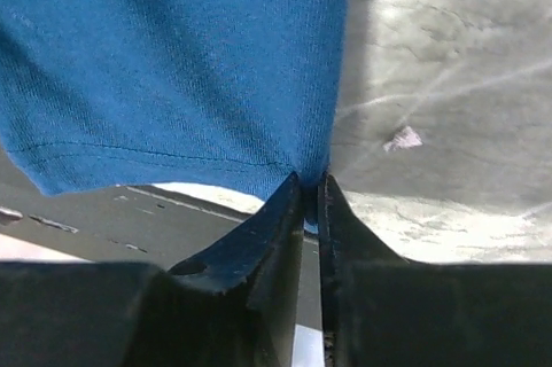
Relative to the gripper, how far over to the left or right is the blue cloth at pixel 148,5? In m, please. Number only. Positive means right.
-0.038
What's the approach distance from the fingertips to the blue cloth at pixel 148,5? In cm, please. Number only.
1.1
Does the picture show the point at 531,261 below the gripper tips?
yes
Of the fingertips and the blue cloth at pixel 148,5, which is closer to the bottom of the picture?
the fingertips
